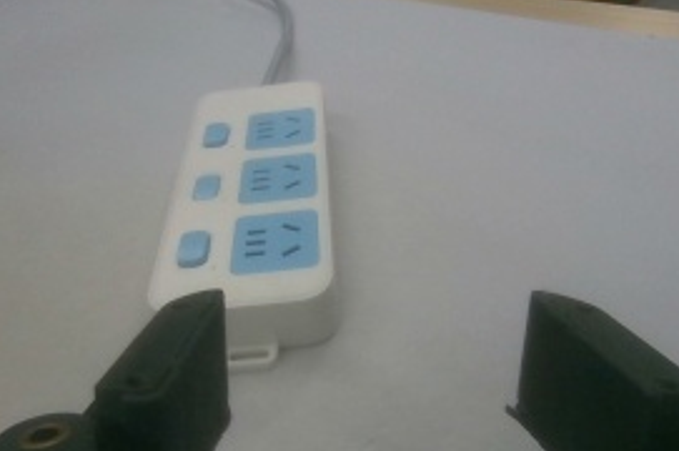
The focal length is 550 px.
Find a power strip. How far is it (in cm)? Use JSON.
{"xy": [244, 246], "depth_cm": 21.7}
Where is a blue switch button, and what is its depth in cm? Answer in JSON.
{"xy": [194, 251], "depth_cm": 21.6}
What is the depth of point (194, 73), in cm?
39.0
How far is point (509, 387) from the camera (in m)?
0.197
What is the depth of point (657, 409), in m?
0.068
